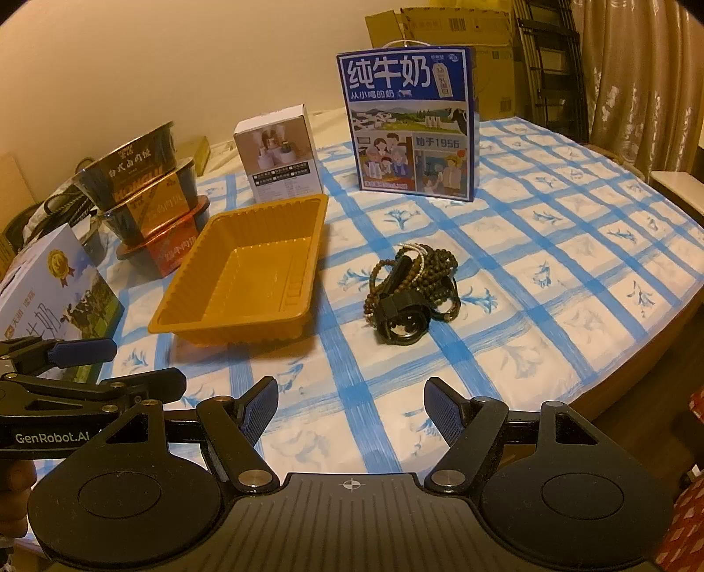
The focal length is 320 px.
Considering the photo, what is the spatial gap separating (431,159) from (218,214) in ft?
1.26

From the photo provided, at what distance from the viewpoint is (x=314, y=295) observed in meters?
0.44

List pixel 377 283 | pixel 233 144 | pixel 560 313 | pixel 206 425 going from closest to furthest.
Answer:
pixel 206 425, pixel 560 313, pixel 377 283, pixel 233 144

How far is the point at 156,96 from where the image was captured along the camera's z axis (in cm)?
94.9

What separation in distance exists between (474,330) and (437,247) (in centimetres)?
16.0

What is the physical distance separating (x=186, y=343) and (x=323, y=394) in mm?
219

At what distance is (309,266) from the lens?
1.248 feet

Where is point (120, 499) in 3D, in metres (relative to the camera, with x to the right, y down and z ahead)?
(-0.043, 0.036, 0.041)

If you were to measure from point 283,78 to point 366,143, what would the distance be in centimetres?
87.6

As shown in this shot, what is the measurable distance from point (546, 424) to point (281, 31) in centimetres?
145.2

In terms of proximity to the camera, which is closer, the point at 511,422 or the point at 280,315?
the point at 511,422

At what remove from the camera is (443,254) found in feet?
1.40

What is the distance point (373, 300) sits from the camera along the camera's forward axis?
39.9 centimetres

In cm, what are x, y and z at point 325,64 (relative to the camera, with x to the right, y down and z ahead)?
(-10.3, -99.0, 109.1)

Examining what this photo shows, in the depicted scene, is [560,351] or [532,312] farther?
[532,312]

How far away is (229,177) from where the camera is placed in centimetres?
84.0

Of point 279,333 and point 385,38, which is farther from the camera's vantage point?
point 385,38

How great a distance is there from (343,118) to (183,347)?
1037 millimetres

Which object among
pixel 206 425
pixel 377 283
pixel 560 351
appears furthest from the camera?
pixel 377 283

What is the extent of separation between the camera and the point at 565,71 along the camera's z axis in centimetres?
113.1

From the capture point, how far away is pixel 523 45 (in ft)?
3.31

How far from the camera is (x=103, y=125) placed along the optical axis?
91.9 cm

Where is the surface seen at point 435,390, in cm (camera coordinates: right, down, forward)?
(3.3, 3.4, 12.3)
